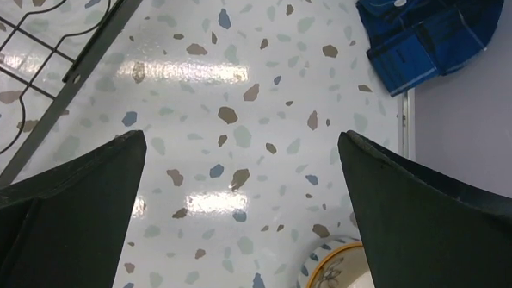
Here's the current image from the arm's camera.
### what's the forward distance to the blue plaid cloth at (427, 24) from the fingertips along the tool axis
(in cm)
Around 20.9 centimetres forward.

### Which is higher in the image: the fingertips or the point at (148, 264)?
The fingertips are higher in the image.

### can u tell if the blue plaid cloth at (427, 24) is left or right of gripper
Confirmed: right.

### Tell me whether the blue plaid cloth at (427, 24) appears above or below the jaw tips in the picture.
The blue plaid cloth at (427, 24) appears above the jaw tips in the picture.

